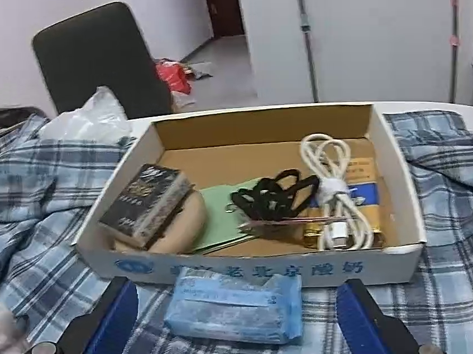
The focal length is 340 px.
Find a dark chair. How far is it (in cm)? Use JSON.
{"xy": [101, 66], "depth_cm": 98.6}
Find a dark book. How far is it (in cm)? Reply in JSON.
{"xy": [149, 205], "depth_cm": 24.1}
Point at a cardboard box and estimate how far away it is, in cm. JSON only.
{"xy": [263, 267], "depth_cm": 20.6}
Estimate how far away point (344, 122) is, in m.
0.33
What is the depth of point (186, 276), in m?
0.20
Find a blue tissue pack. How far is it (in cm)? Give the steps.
Position in the image: (235, 309)
Endpoints: (169, 303), (302, 311)
Size in the image = sqrt((302 - 169)^2 + (311 - 303)^2) = 133 px
Actual size: about 7.8 cm
Distance from the camera = focal length * actual size / size in the image = 340 * 7.8 / 133 = 19.9 cm
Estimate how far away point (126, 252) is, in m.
0.22
